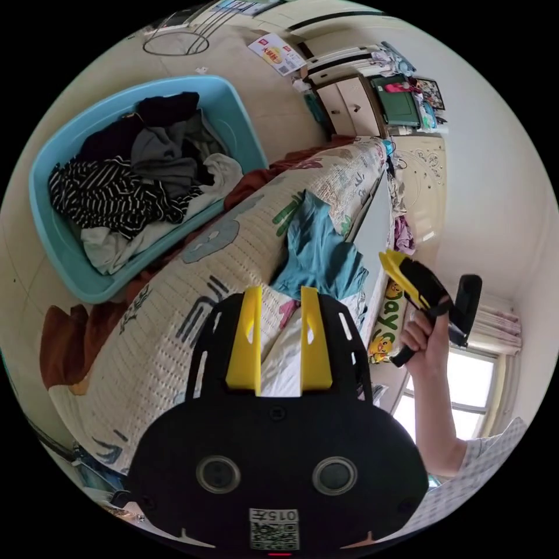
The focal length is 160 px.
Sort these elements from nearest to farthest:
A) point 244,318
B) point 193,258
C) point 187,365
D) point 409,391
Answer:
point 244,318, point 187,365, point 193,258, point 409,391

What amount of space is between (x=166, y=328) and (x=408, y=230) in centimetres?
196.3

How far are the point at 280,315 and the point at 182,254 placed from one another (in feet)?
0.46

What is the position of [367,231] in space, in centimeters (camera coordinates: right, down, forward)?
(26.1, -16.3, 44.2)

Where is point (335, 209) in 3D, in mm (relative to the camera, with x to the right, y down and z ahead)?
(106, -151, 295)

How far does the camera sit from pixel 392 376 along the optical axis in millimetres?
1293

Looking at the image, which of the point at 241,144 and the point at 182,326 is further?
the point at 241,144

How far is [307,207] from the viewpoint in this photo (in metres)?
0.21

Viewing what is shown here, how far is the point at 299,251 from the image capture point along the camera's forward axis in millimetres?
198

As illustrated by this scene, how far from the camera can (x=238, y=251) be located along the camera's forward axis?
165 mm

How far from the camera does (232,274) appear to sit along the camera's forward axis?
0.519ft

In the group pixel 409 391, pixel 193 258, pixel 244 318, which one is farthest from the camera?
pixel 409 391

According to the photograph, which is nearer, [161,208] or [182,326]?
[182,326]

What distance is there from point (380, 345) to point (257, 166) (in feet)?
4.62

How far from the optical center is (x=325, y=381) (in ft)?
0.20

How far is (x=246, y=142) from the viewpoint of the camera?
12.47 inches

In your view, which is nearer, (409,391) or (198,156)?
(198,156)

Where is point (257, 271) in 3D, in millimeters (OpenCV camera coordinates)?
(-26, -14, 174)

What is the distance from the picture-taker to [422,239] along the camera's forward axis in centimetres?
138.4

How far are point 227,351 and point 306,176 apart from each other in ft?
0.98

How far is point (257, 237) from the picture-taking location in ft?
0.58

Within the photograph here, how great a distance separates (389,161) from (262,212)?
1228 mm

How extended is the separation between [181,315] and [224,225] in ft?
0.38
